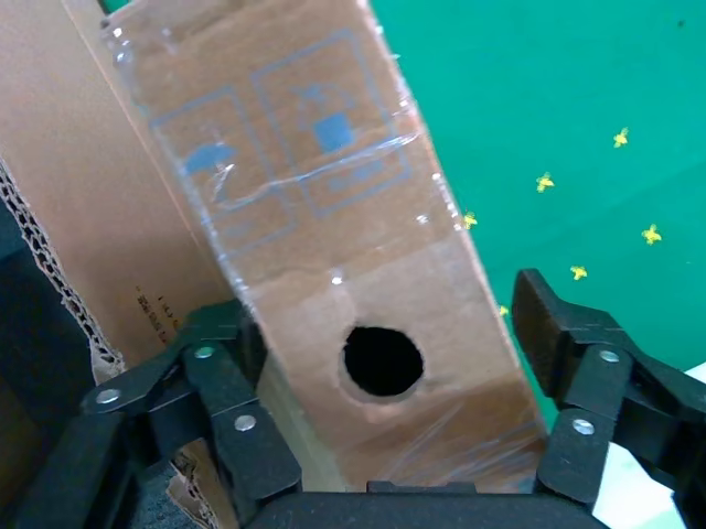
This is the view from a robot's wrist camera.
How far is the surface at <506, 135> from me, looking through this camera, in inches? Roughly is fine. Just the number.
13
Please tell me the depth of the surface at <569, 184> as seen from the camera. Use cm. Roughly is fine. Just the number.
33
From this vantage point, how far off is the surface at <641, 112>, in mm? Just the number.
324
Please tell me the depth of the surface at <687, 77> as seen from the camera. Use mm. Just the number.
321
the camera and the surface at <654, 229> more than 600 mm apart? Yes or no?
no
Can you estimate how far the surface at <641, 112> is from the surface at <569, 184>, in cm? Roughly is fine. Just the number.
7
